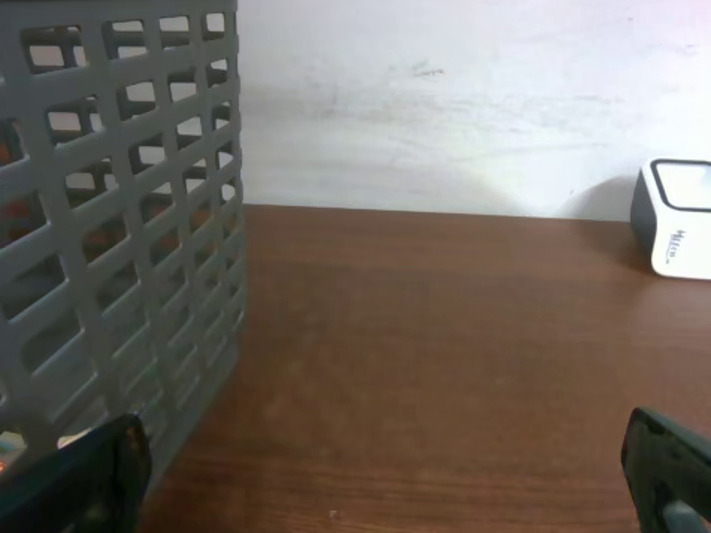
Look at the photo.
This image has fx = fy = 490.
Looking through the camera, the spot at pixel <305, 356> is about 38.7 cm away.
From the spot at pixel <305, 356> to the spot at pixel <539, 233> it is 33.1 cm.
The spot at pixel <423, 368> has a depth from the camera of 36.8 cm.
Between the spot at pixel <653, 427> and the spot at pixel <250, 148>, the greater distance from the camera belongs to the spot at pixel <250, 148>.
The depth of the spot at pixel <539, 233> is 56.3 cm.
The spot at pixel <308, 442> is at a depth of 31.3 cm.
The distance from the camera to the spot at pixel <439, 390> is 34.7 cm.
